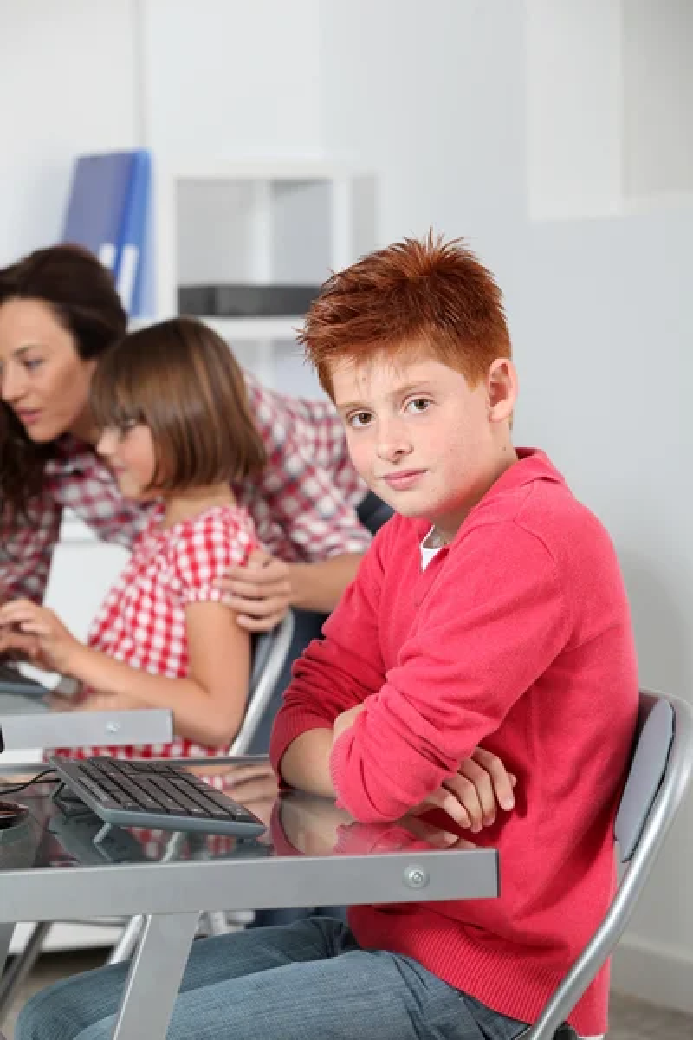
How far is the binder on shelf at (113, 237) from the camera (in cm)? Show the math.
Opposite edges: (127, 150), (130, 317)
Actual span ≈ 33.4 cm
Span in pixels = √((130 − 127)² + (317 − 150)²) = 167 px
Focal length ≈ 2470 px
Distance from the camera = focal length × actual span ÷ span in pixels = 2470 × 33.4 ÷ 167 = 494.0 cm
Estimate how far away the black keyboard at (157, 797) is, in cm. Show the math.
Opposite edges: (51, 761), (264, 830)
Actual span ≈ 22.1 cm
Span in pixels = √((264 − 51)² + (830 − 761)²) = 224 px
Distance from the camera = focal length × actual span ÷ span in pixels = 2470 × 22.1 ÷ 224 = 243.7 cm
